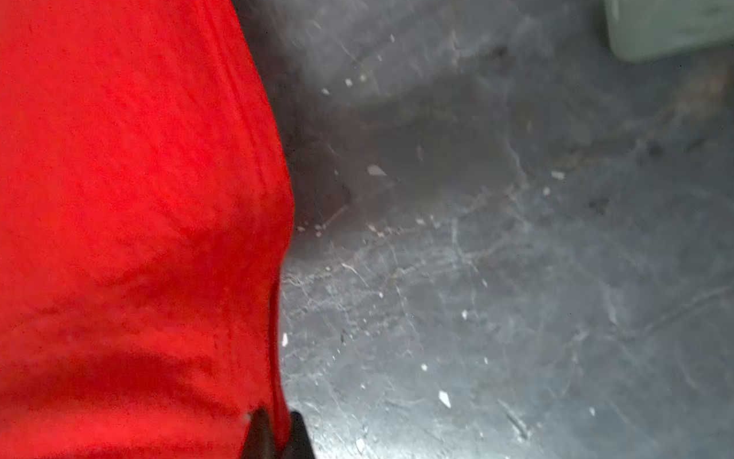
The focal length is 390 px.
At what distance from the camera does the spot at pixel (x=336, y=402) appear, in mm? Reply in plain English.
Depth: 211 millimeters.
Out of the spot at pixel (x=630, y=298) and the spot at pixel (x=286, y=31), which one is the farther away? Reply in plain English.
The more distant is the spot at pixel (x=286, y=31).
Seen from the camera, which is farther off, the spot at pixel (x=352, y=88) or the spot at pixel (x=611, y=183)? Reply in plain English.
The spot at pixel (x=352, y=88) is the more distant one.
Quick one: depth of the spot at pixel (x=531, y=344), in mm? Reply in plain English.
185 millimeters from the camera.
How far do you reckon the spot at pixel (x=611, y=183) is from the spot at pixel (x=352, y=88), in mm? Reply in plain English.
It's about 117 millimeters.
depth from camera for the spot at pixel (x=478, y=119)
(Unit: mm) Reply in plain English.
Roughly 187 millimeters from the viewpoint.
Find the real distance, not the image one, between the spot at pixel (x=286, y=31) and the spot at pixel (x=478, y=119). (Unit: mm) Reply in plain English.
roughly 115 millimeters
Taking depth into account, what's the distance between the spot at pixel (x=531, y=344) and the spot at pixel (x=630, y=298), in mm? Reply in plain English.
It's about 39 millimeters.
